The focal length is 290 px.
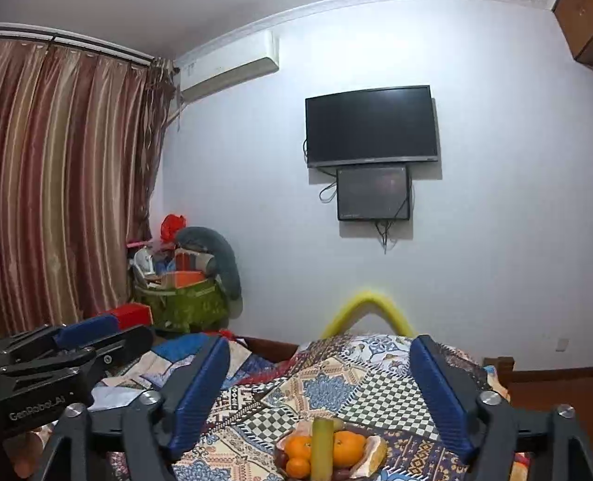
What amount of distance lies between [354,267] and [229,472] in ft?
4.451

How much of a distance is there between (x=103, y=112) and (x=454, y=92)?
2.255 m

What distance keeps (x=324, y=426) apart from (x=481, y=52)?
6.236 ft

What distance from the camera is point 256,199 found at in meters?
1.840

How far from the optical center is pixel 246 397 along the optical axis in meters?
0.574

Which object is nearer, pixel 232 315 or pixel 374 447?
pixel 374 447

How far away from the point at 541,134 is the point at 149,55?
2902 mm

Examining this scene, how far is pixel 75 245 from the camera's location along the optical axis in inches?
59.04

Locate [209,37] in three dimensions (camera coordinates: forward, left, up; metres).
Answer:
(1.836, 0.726, 1.651)

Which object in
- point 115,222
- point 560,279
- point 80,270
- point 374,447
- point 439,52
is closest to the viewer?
point 374,447

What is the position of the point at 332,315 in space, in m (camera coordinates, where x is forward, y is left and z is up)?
(1.686, -0.212, -0.452)

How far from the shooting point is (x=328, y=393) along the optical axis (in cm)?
60.4

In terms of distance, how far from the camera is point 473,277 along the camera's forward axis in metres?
1.320

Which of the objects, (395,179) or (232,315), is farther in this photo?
(232,315)

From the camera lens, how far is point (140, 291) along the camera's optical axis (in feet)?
5.839

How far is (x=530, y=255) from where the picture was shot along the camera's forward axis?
3.826ft

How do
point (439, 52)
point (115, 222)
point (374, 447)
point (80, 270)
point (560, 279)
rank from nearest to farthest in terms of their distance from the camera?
point (374, 447) → point (560, 279) → point (439, 52) → point (80, 270) → point (115, 222)

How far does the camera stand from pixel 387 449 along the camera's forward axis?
393mm

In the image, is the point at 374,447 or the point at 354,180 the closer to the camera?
the point at 374,447

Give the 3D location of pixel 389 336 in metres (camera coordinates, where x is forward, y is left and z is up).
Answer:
(0.808, -0.280, -0.290)

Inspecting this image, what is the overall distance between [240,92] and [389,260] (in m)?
1.522

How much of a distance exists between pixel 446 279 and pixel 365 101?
3.493 feet

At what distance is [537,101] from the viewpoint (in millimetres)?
1047
